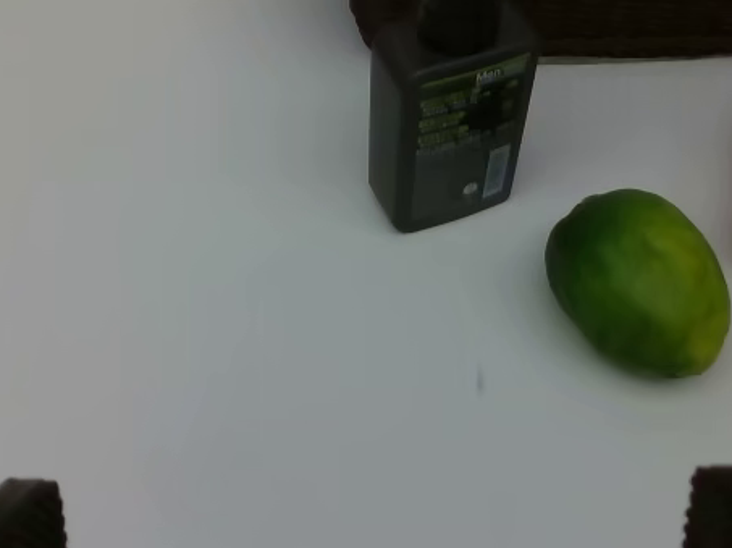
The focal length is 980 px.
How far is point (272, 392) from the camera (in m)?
0.35
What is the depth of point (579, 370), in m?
0.36
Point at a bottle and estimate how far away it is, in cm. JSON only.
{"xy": [453, 68], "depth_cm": 32.9}
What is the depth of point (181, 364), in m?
0.36
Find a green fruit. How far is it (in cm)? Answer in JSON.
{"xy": [635, 275], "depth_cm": 32.9}
